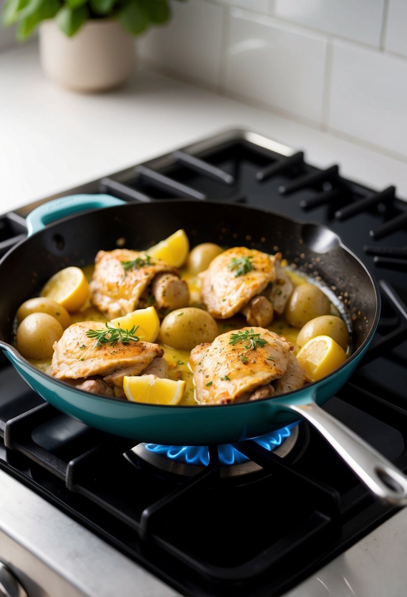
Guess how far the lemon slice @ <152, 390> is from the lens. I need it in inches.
39 inches

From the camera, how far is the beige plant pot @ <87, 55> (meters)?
1.52 meters

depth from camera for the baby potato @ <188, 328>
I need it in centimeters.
110 centimeters

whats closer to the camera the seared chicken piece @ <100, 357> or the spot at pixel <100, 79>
the seared chicken piece @ <100, 357>

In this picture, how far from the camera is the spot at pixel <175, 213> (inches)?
48 inches

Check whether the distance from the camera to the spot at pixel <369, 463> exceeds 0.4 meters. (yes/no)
yes

